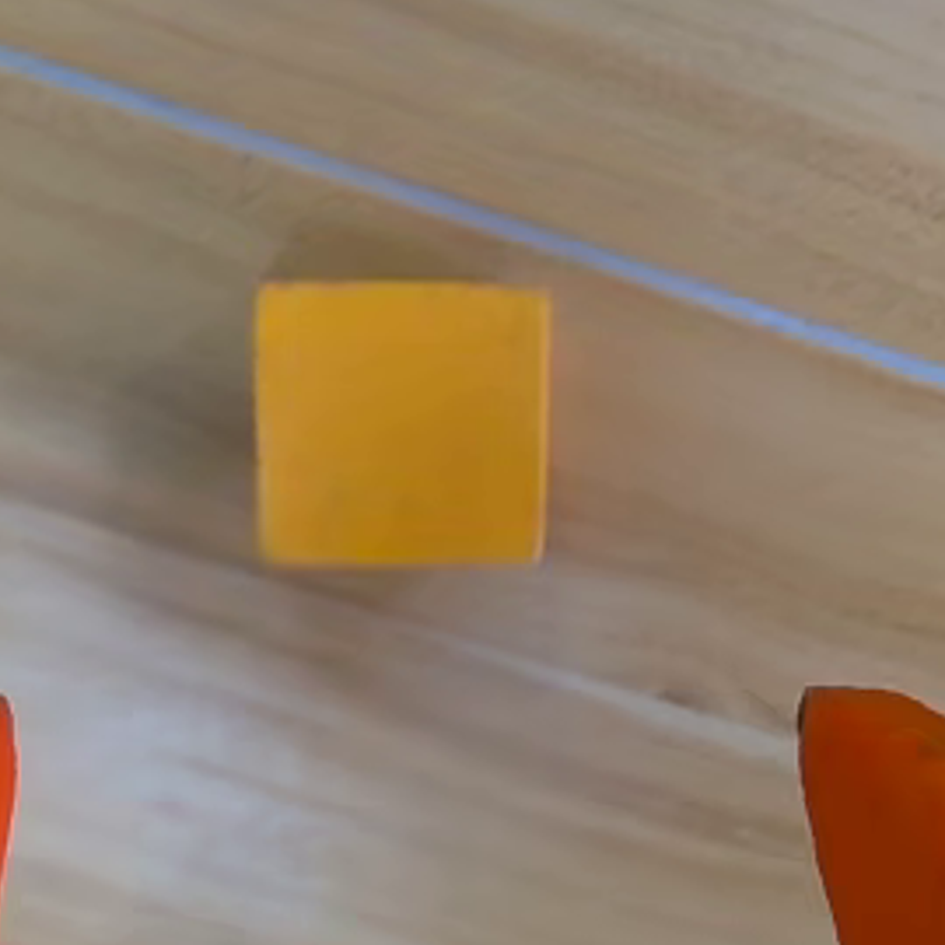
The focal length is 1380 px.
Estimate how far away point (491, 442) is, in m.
0.190
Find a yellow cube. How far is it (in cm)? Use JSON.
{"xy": [400, 390], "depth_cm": 18.8}
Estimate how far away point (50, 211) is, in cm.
21.6
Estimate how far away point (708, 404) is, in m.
0.229
